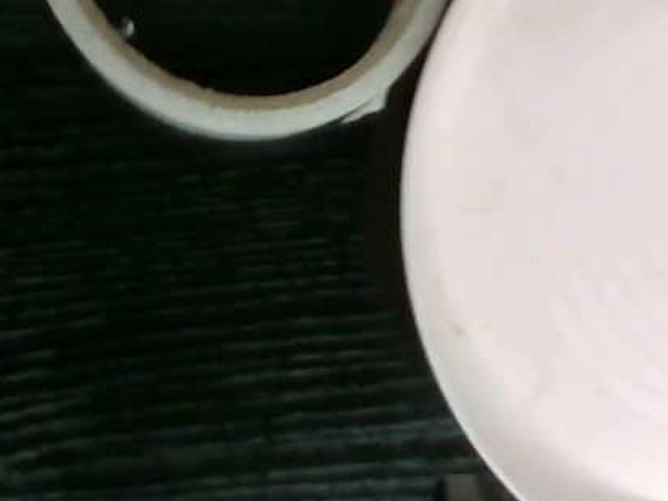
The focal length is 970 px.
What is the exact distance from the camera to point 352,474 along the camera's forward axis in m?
0.241

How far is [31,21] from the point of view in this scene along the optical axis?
234 mm

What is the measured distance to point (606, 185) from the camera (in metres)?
0.247

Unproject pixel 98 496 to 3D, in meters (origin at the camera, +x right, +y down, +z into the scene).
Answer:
(-0.057, 0.059, 0.231)

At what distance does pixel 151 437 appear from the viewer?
23.3 centimetres

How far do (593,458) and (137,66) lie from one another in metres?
0.147

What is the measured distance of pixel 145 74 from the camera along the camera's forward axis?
0.219 m

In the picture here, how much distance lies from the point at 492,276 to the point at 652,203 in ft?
0.150

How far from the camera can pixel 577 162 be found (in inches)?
9.65

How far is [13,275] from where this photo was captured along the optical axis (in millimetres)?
230

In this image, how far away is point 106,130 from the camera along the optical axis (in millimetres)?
235

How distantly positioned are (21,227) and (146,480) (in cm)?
6.8

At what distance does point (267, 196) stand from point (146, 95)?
0.039 meters

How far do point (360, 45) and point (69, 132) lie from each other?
0.074 metres

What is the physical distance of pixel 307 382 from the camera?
239 millimetres

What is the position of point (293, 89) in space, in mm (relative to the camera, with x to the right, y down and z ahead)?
(-10, -39, 239)

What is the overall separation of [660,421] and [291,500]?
97 mm

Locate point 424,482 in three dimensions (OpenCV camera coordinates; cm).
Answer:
(2.3, 5.9, 24.4)
